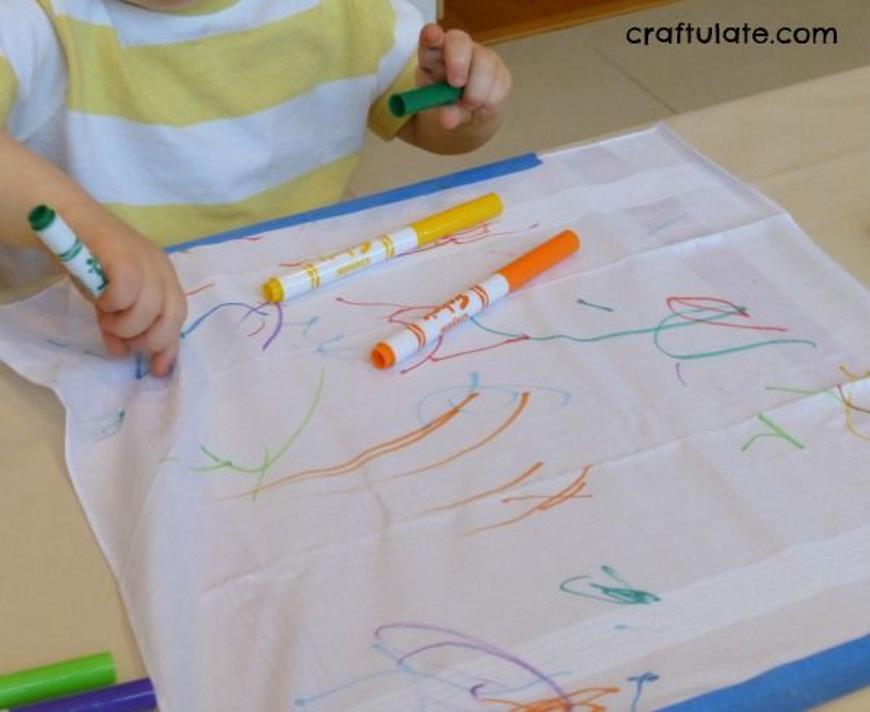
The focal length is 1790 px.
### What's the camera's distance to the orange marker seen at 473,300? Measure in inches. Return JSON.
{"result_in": 35.2}

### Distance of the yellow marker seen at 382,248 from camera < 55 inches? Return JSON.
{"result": true}

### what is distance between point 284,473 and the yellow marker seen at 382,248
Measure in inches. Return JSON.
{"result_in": 6.8}

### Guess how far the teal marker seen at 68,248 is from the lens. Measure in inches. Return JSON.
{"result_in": 31.0}

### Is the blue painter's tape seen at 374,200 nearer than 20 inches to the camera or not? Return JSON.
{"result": false}

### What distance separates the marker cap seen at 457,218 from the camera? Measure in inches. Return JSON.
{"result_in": 37.9}

